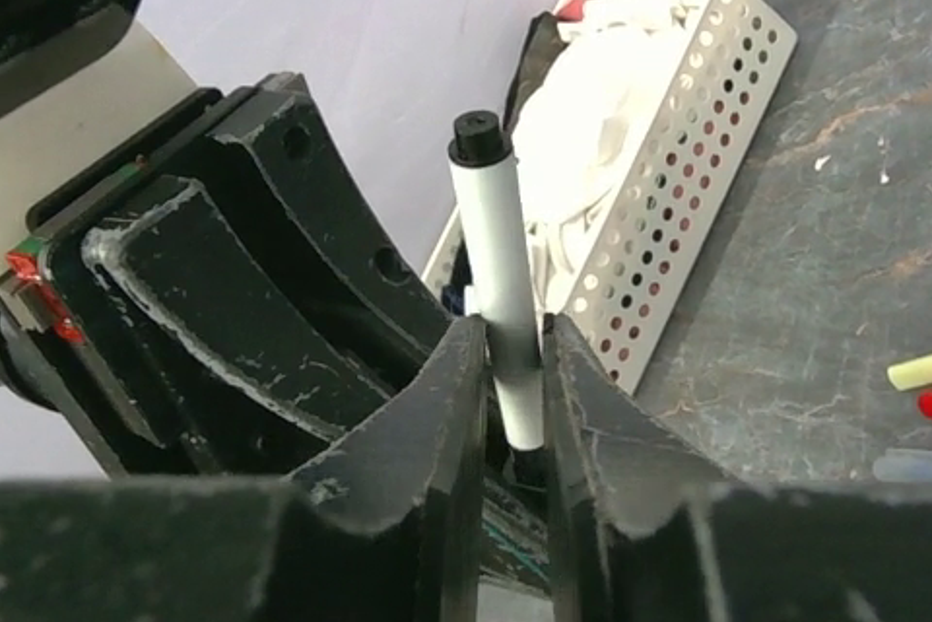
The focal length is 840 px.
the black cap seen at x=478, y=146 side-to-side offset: Left 0.5 cm.
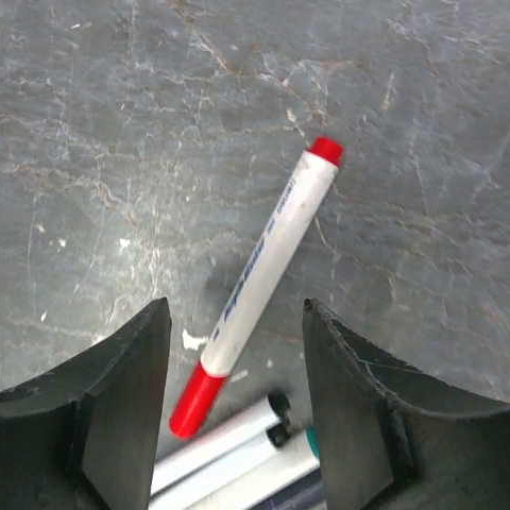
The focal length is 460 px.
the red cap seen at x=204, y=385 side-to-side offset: Left 1.2 cm.
